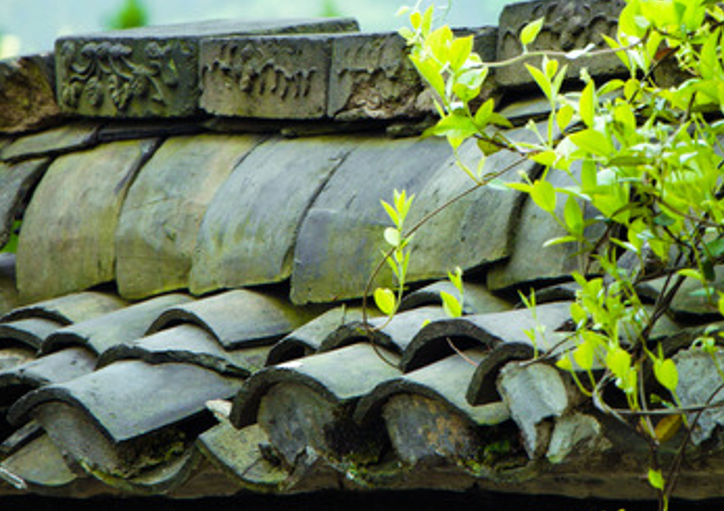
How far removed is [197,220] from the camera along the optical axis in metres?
5.41

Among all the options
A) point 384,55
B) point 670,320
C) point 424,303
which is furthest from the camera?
point 384,55

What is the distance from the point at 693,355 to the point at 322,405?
66cm

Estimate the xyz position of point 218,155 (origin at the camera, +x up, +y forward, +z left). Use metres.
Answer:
(0.21, 5.64, 0.31)

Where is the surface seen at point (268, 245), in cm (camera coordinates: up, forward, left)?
(2, 506, 18)

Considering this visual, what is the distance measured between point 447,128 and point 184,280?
185 cm

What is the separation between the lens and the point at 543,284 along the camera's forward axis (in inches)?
165

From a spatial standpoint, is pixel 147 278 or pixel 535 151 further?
pixel 147 278

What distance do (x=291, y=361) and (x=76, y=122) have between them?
2.07 metres

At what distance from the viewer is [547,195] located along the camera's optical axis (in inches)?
131

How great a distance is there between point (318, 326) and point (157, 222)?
112 centimetres

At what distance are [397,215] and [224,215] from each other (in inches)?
58.6

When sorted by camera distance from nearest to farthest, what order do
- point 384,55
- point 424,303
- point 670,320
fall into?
point 670,320 → point 424,303 → point 384,55

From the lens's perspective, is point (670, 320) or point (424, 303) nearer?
point (670, 320)

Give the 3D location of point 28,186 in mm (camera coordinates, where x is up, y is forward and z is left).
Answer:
(156, 6018, 758)

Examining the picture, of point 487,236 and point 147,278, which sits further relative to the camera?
point 147,278

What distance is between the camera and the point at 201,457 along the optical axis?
4.09 metres

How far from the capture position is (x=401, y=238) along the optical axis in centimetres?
377

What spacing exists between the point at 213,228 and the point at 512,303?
1122 millimetres

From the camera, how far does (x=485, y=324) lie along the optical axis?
12.0ft

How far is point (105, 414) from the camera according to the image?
162 inches

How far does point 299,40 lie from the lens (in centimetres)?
538

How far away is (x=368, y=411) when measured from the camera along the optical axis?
3.65 m
